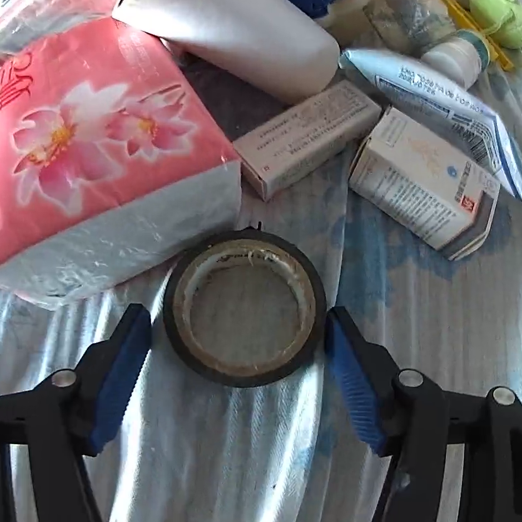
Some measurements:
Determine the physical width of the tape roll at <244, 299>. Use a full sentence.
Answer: The true width of the tape roll at <244, 299> is 0.053 metres.
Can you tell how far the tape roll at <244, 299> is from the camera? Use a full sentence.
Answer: The picture puts the tape roll at <244, 299> at a depth of 0.120 metres.
